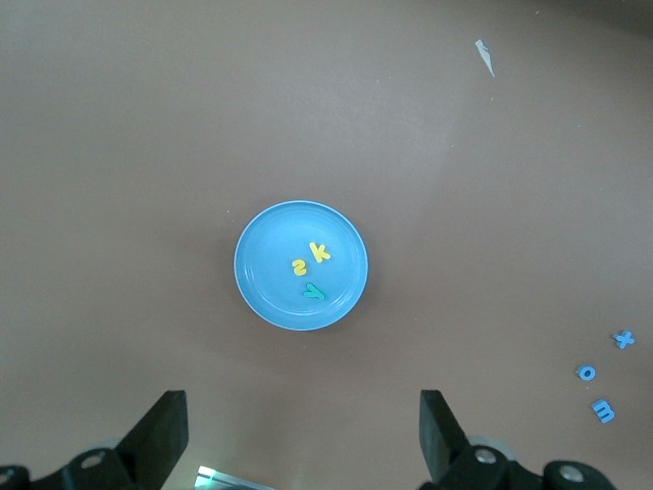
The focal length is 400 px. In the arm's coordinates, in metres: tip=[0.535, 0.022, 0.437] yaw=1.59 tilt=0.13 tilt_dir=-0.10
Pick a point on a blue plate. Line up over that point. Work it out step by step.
Blue plate: pixel (300, 259)
Where the gripper would land: (327, 227)
Offset right in the picture ≈ -0.041 m
Offset up in the picture ≈ -0.048 m
Picture right, in the arm's axes = (cos(yaw), sin(yaw)) = (cos(1.59), sin(1.59)) = (-0.019, 1.000)
Picture up, in the arm's axes = (-sin(yaw), cos(yaw)) = (-1.000, -0.019)
Move = offset right × picture right + offset up × picture up = -0.041 × (-0.019, 1.000) + (-0.048) × (-1.000, -0.019) = (0.049, -0.040) m
Target = tip + move = (0.535, 0.022) + (0.049, -0.040) = (0.584, -0.018) m
Distance to move = √(0.049² + (-0.040)²) = 0.063 m
Lined up before moving (within 0.02 m)? 0.063 ≥ 0.02, so no
